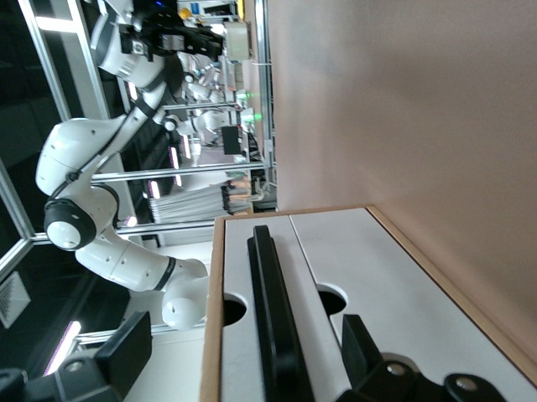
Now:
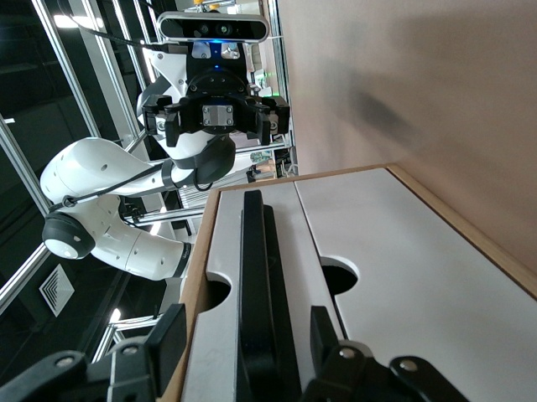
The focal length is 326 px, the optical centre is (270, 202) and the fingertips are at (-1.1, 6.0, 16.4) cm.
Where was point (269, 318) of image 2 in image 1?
[290, 331]
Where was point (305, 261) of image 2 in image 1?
[305, 287]
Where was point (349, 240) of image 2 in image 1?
[338, 271]
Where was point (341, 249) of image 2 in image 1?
[332, 278]
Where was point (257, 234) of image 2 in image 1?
[270, 263]
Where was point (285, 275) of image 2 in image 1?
[290, 297]
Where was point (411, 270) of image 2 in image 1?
[387, 298]
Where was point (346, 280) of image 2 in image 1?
[335, 303]
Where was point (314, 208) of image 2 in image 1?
[308, 241]
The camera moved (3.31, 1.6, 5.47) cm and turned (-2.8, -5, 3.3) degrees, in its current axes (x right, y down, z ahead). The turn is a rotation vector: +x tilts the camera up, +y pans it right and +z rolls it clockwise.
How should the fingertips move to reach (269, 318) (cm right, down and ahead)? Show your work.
In image 1: (290, 331)
Lens distortion: small
Corrected for the turn = (290, 331) rotated by (2.8, 5, -3.3) degrees = (325, 312)
Parallax in x = 325 - 269 = 56 px
Pixels from centre = 325 - 270 = 55 px
Depth = (focal length · move right - pixels from centre · move ahead) / parallax = (326 · 3.31 - 55 · 5.47) / 56 = (1079.06 - 300.85) / 56 = 778.21 / 56 = 13.9 cm
Right of the camera = (x - centre x) · depth / focal length = (269 - 270) · 13.9 / 326 = 0.0 cm
Down from the camera = (y - centre y) · depth / focal length = (318 - 202) · 13.9 / 326 = 4.9 cm
Offset = (right, down, depth) - fingertips = (0.0, 4.9, 13.9) - (-1.1, 6.0, 16.4) = (1.1, -1.1, -2.5) cm
Between the fingers? maybe
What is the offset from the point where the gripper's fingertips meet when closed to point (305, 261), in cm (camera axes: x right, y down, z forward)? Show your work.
In image 1: (305, 287)
Lens distortion: small
Corrected for the turn = (305, 287) rotated by (2.8, 5, -3.3) degrees = (338, 268)
Parallax in x = 338 - 305 = 33 px
Pixels from centre = 338 - 270 = 68 px
Depth = (focal length · move right - pixels from centre · move ahead) / parallax = (326 · 3.31 - 68 · 5.47) / 33 = (1079.06 - 371.96) / 33 = 707.1 / 33 = 21.4 cm
Right of the camera = (x - centre x) · depth / focal length = (305 - 270) · 21.4 / 326 = 2.3 cm
Down from the camera = (y - centre y) · depth / focal length = (261 - 202) · 21.4 / 326 = 3.9 cm
Offset = (right, down, depth) - fingertips = (2.3, 3.9, 21.4) - (-1.1, 6.0, 16.4) = (3.4, -2.1, 5.0) cm
Between the fingers? no
